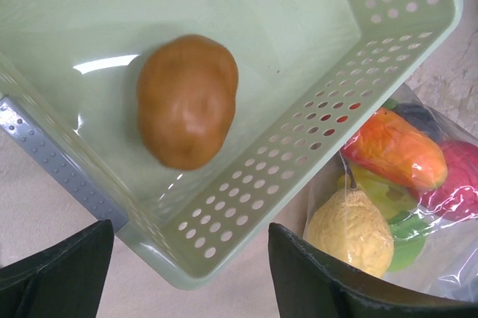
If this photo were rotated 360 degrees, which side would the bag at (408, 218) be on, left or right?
right
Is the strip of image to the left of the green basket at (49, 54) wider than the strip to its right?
no
